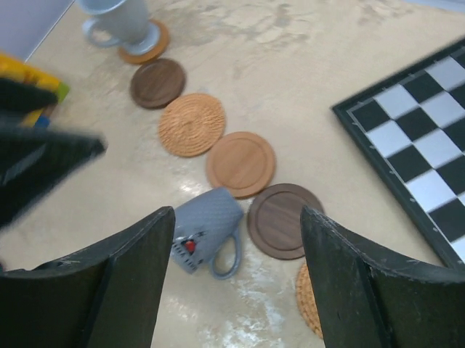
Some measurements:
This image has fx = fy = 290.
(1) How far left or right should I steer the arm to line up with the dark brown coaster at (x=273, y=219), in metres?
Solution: 0.043 metres to the right
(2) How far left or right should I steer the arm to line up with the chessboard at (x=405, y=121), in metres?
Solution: 0.195 metres to the right
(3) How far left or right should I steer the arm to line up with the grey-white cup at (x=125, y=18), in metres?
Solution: 0.152 metres to the left
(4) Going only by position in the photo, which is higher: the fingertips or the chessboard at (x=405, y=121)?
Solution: The chessboard at (x=405, y=121)
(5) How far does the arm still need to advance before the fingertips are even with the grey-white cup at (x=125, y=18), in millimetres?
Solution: Approx. 330 millimetres
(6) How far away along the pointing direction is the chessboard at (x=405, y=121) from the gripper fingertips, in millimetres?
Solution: Approx. 179 millimetres
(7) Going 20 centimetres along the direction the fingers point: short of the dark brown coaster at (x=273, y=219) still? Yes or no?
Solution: No
